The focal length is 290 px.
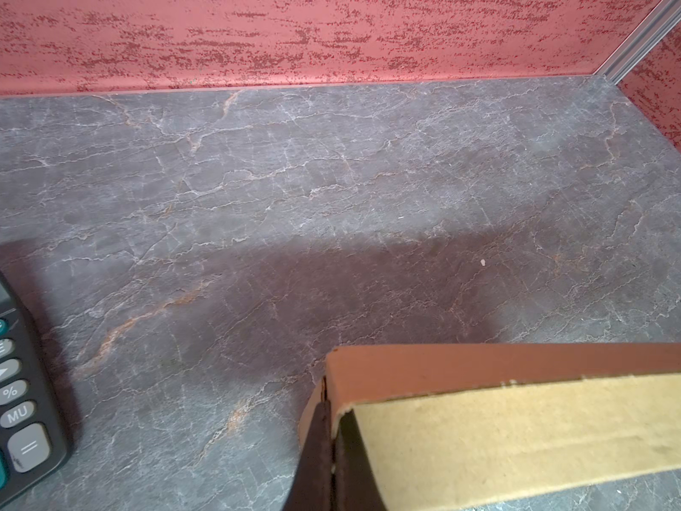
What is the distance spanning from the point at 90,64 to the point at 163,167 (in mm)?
161

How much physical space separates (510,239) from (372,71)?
0.983ft

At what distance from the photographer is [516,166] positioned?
0.394 metres

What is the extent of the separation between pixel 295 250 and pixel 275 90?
224 mm

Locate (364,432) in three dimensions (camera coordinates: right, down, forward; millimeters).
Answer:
(7, 53, 93)

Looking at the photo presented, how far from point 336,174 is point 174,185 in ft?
0.563

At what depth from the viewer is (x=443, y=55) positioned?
44.8 centimetres

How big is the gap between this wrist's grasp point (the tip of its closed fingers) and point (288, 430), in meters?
0.144

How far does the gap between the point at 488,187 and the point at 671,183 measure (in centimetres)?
31.2

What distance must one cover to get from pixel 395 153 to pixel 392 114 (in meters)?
0.069

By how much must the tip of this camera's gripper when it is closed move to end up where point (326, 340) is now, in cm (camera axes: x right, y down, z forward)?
(-0.9, 1.8, 15.4)

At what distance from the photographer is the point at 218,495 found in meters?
0.191

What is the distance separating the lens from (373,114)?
1.273 ft

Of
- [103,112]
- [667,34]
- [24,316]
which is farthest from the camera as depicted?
[667,34]

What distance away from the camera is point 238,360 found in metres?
0.229

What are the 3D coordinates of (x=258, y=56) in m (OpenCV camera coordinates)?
(-0.107, -0.241, 0.368)

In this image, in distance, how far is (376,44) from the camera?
1.316 ft

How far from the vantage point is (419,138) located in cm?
38.3

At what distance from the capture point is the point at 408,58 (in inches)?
17.17

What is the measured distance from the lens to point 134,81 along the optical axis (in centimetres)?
34.5

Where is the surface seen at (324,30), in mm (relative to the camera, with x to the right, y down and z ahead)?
(-21, -268, 365)

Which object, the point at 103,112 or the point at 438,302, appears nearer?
the point at 438,302

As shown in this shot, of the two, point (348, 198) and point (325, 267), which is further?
point (348, 198)

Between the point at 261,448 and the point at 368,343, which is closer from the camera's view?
the point at 261,448

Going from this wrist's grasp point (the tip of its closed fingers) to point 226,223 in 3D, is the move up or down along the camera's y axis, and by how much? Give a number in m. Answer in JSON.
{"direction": "up", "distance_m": 0.079}

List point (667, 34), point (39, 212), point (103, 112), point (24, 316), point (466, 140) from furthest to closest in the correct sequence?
point (667, 34)
point (466, 140)
point (103, 112)
point (39, 212)
point (24, 316)

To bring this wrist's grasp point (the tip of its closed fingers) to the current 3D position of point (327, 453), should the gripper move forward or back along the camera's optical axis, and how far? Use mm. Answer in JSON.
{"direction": "back", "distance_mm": 22}
